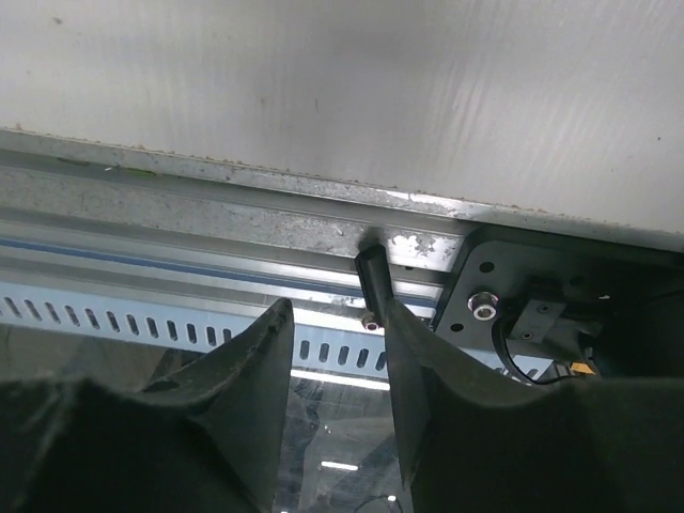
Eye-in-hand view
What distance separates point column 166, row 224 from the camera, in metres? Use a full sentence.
Point column 166, row 224 has a depth from the camera of 0.184 m.
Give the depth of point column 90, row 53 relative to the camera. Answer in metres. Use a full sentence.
The estimated depth of point column 90, row 53 from the camera is 0.135 m.
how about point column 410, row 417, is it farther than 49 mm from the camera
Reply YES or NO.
YES
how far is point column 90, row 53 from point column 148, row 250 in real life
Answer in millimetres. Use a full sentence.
Between point column 148, row 250 and point column 90, row 53, the distance is 87 mm.
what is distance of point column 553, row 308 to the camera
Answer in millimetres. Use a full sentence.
Relative to the camera, point column 553, row 308 sits at a depth of 195 mm.
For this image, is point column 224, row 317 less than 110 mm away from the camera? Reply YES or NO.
NO
